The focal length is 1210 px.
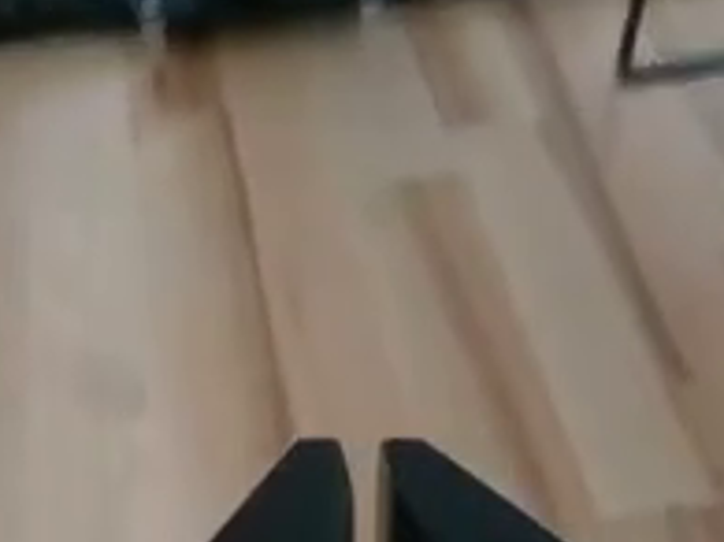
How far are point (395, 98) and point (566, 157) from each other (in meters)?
0.082

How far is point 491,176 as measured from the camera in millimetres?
524

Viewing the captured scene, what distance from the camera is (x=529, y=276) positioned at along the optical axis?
19.08 inches

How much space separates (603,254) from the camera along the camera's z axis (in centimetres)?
49.4

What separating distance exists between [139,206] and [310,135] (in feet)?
0.279

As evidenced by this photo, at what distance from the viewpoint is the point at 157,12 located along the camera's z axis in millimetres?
570

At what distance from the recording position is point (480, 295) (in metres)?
0.477

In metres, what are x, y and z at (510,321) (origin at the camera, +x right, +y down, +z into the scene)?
(0.056, 0.019, 0.469)

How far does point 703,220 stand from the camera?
20.05 inches

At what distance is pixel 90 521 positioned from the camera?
0.400 meters

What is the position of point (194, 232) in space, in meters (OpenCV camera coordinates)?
(-0.069, -0.016, 0.496)

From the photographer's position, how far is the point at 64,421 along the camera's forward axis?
42.9cm

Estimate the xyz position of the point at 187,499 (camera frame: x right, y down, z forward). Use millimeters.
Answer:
(-60, 78, 409)

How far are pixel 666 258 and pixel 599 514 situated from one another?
0.414ft

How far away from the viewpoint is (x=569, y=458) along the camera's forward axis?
426mm
